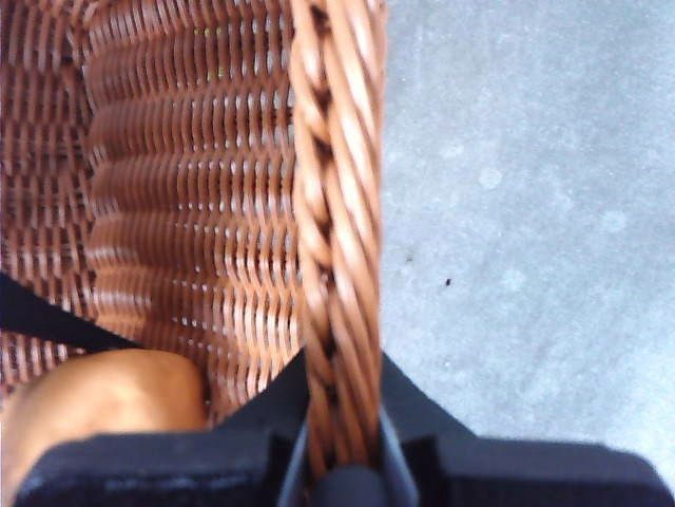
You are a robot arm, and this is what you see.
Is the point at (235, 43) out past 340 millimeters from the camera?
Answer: no
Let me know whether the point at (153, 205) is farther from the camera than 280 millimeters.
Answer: no
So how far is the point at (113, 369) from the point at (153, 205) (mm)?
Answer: Around 74 millimeters.
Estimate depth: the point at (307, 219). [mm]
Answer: Somewhere near 85 millimeters.
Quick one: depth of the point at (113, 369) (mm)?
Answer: Maybe 189 millimeters.
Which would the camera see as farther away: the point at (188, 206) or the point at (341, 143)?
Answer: The more distant is the point at (188, 206).
